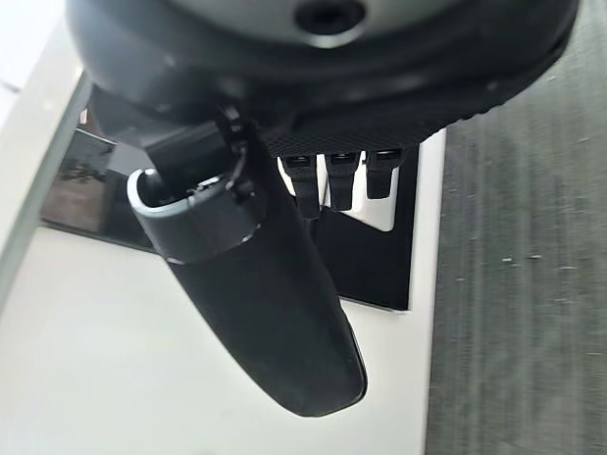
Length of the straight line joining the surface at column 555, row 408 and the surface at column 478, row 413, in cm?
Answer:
Roughly 13.0 cm
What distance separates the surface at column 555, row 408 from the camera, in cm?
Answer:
Roughly 45.6 cm
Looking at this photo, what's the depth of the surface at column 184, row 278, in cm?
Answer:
Roughly 6.4 cm
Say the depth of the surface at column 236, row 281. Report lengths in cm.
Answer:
Roughly 6.5 cm
